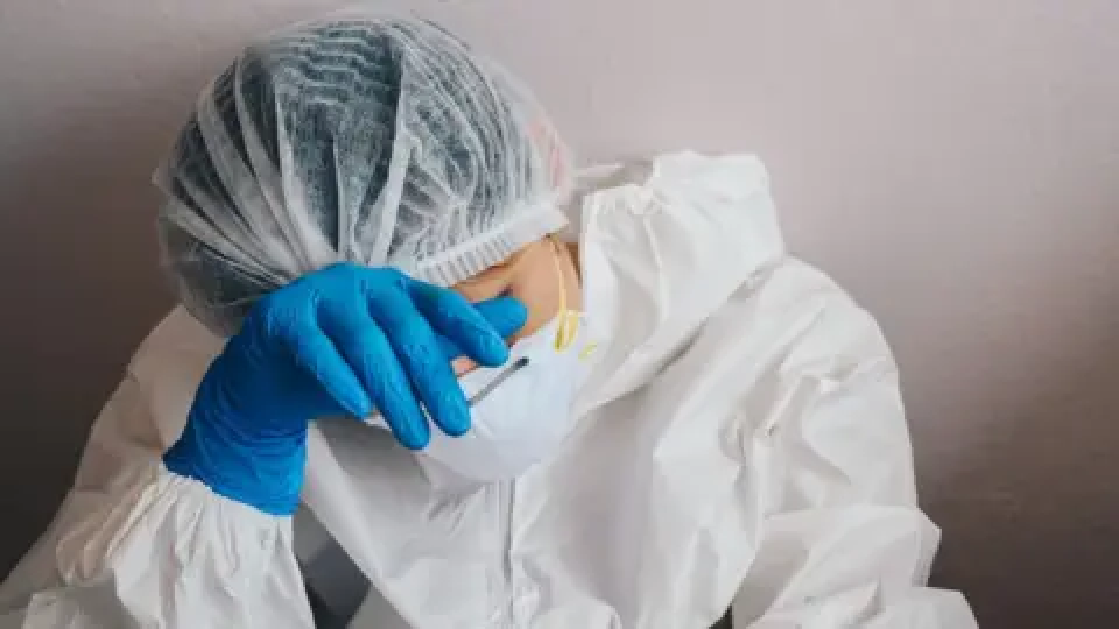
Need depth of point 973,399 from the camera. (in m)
I'd estimate 1.617 m.
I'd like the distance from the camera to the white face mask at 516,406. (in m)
Roughly 1.338 m from the viewpoint.
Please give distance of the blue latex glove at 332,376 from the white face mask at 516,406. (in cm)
16.6 cm or so.
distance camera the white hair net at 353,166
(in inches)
49.6 in.
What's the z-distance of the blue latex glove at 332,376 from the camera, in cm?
It's about 120.4 cm away.
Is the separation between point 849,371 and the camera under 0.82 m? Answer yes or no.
No.
